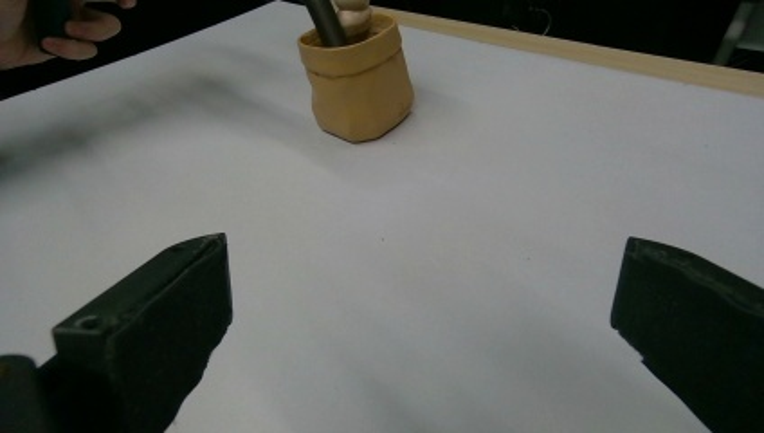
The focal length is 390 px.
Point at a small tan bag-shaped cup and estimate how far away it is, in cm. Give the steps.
Position in the image: (357, 82)
Edges: (313, 90), (406, 69)
Apparent size = √((406 − 313)² + (90 − 69)²) = 95 px
True size ≈ 7.5 cm
Distance = focal length × true size / apparent size = 390 × 7.5 / 95 = 30.8 cm
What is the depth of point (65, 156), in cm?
37.1
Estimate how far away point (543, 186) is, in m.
0.250
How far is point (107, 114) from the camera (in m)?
0.424
